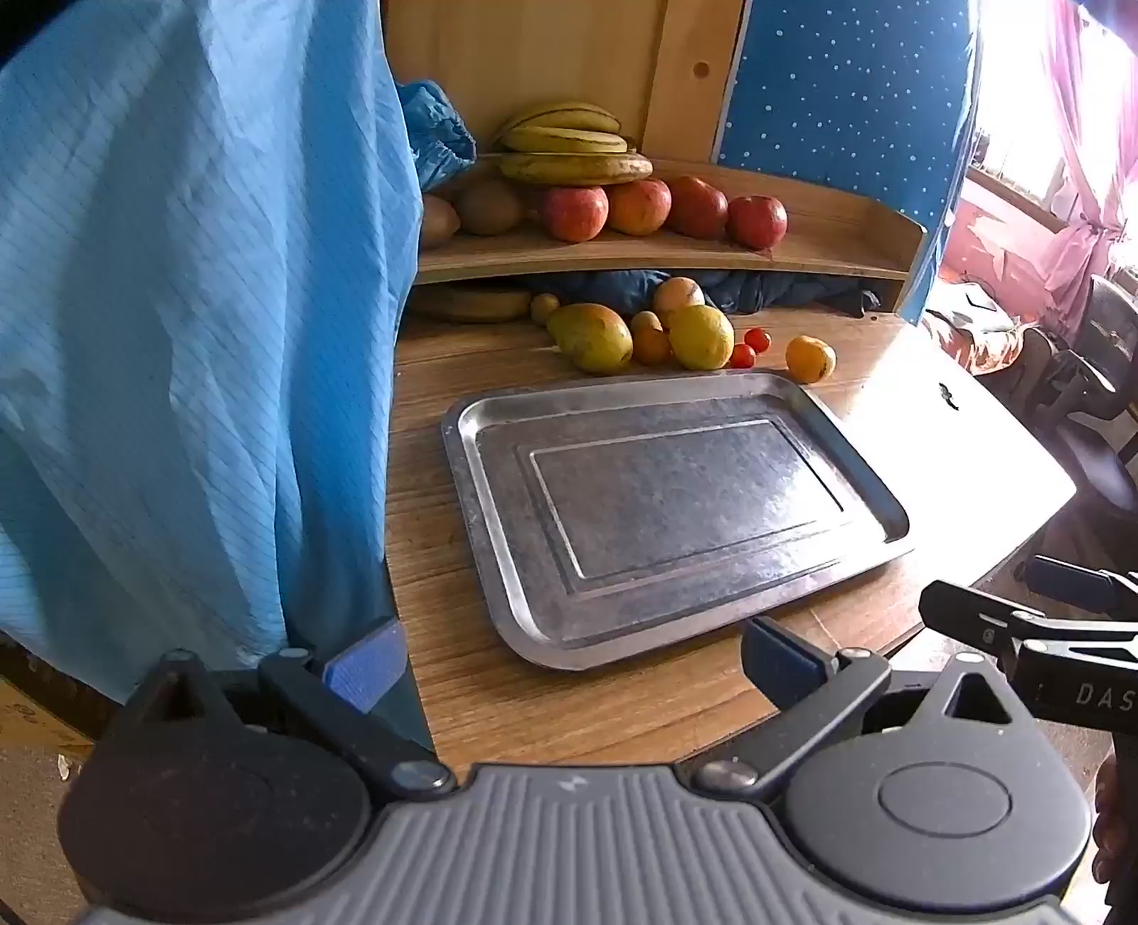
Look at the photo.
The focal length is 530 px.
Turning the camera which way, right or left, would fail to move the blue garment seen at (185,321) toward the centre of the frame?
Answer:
right
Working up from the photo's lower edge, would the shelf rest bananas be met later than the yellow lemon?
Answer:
yes
